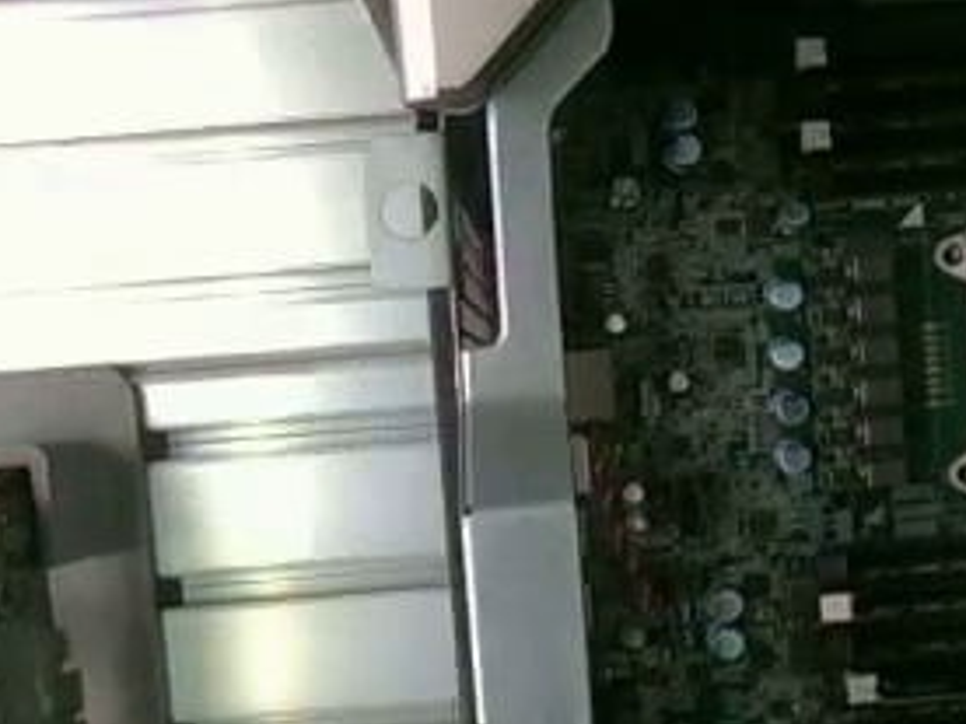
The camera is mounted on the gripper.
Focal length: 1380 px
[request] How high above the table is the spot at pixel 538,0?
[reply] It's 16.4 cm up.
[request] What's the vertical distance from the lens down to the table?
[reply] It's 37.1 cm up.
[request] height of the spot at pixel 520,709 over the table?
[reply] Its height is 16.8 cm.
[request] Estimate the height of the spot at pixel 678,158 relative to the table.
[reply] It's 2.3 cm up.
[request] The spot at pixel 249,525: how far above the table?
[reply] It's 0.0 cm up.
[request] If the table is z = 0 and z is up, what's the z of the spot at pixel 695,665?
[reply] It's 1.8 cm up.
